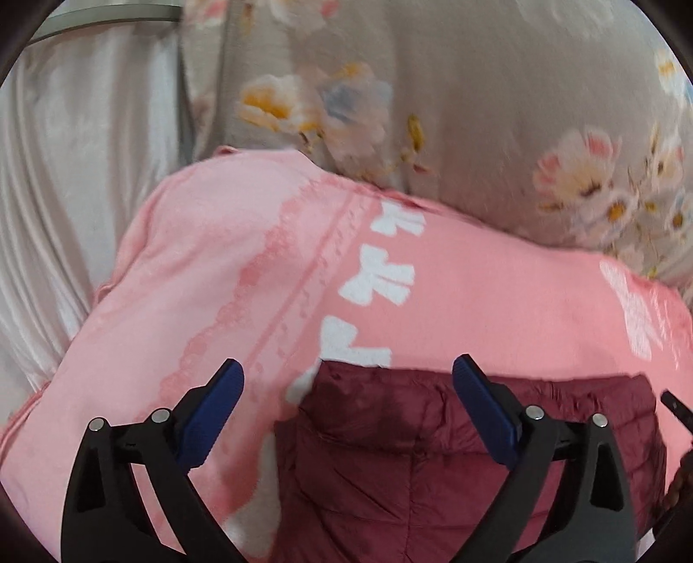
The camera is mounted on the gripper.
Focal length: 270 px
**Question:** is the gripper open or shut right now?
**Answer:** the gripper is open.

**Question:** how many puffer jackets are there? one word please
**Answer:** one

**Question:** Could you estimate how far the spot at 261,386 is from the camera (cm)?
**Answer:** Roughly 24.3 centimeters from the viewpoint.

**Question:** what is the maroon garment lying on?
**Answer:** the pink blanket

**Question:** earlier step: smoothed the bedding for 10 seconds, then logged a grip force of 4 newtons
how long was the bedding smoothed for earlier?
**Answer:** it was smoothed for 10 seconds.

